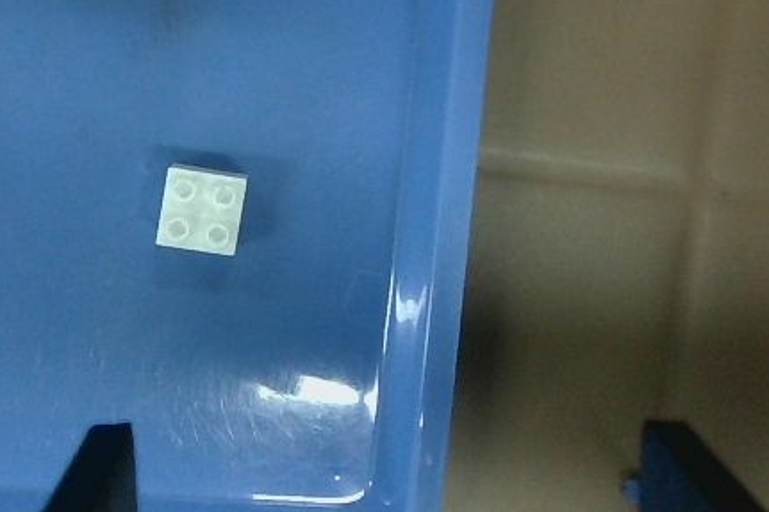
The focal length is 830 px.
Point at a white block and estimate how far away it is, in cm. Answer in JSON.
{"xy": [202, 204], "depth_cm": 33.2}
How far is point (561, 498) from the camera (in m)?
0.374
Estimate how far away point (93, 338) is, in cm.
35.2
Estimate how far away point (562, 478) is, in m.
0.373
